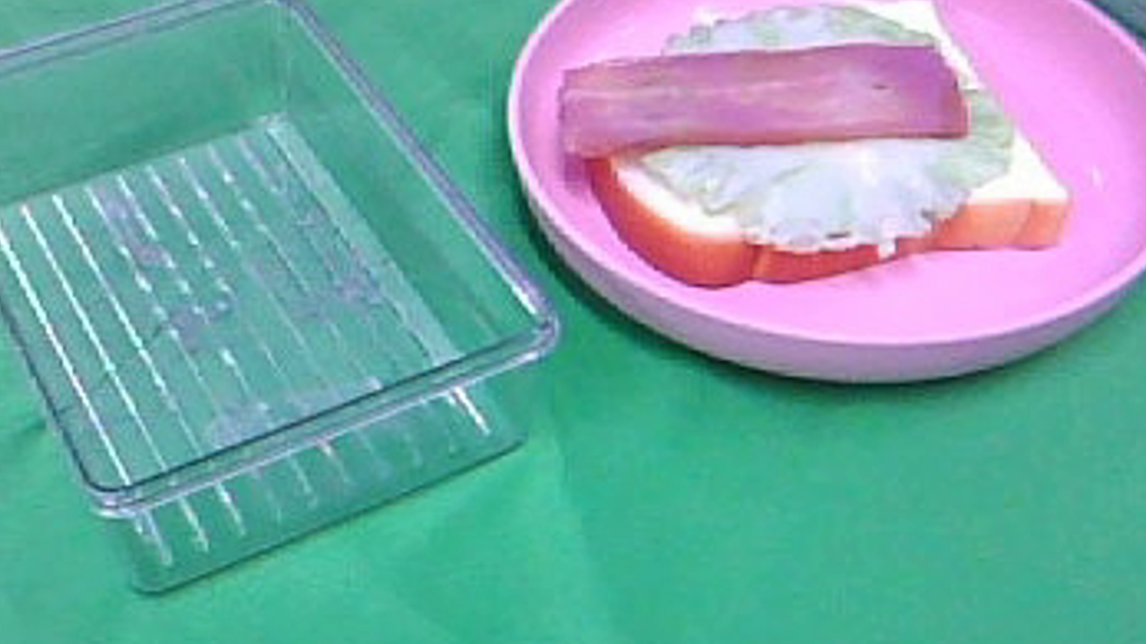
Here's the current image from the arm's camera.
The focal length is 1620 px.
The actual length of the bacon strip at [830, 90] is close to 13 cm.
